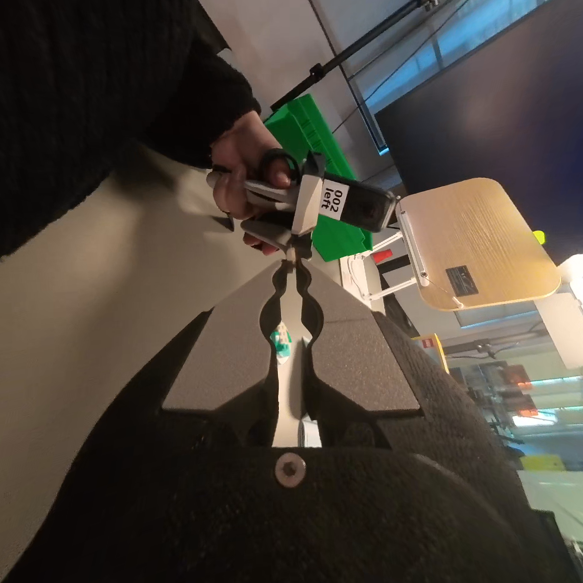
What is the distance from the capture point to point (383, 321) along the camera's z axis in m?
0.092

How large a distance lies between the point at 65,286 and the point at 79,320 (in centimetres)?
2.6

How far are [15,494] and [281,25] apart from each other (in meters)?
2.964

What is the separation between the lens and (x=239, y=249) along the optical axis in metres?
0.350

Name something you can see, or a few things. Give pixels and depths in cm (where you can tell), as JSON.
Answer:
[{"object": "wooden stand", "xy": [473, 242], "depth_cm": 57.4}, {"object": "dark monitor", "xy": [490, 105], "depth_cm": 119.5}, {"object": "small pale Lego plate", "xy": [290, 255]}]

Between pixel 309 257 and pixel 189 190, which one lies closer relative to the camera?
pixel 309 257

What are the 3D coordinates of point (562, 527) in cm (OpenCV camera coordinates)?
(397.0, 344.0, 397.6)

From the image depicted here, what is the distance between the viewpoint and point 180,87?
0.240 metres

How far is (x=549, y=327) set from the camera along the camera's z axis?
2.103ft

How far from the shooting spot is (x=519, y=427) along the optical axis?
485.9cm

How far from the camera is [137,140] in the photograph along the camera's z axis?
0.270m

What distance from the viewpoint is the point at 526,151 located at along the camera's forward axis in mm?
1305

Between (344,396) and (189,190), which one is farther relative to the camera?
(189,190)

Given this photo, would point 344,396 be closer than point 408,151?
Yes

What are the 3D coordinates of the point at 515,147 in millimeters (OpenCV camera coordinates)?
(1116, -722, 1301)

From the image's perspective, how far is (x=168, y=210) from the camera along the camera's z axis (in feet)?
0.902

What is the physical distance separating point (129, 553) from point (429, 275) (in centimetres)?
62.6

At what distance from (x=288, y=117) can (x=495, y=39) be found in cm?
130.1
